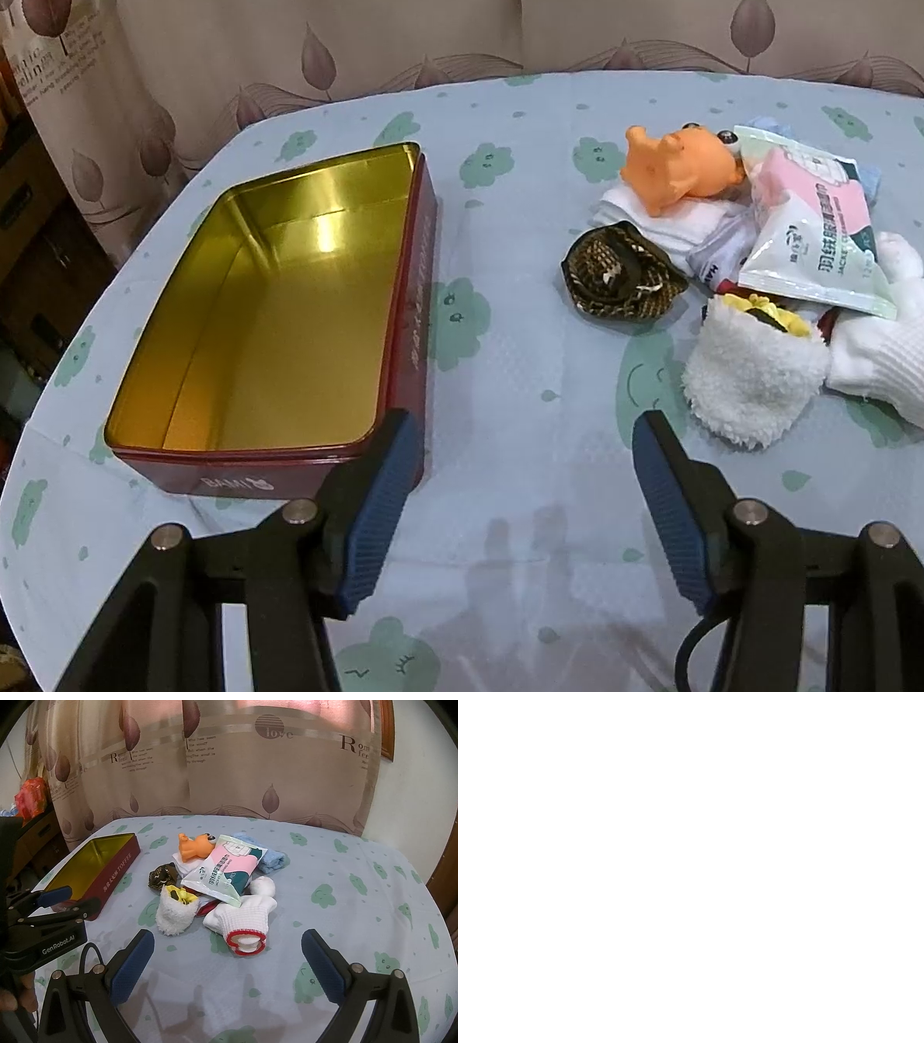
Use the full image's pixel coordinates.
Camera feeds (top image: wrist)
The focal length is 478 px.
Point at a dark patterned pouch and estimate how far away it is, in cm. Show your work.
Location: (622, 279)
Edge pixels: (589, 315), (651, 241)
Size in the image = √((651 - 589)² + (315 - 241)²) = 97 px
True size ≈ 5.3 cm
Depth = focal length · true size / size in the image = 478 · 5.3 / 97 = 26.1 cm
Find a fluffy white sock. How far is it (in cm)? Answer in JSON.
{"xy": [754, 379], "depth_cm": 18.0}
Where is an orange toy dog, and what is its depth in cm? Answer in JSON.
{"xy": [676, 170], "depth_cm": 25.3}
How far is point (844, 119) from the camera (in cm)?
38.7
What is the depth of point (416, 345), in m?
0.23
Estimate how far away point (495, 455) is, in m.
0.21
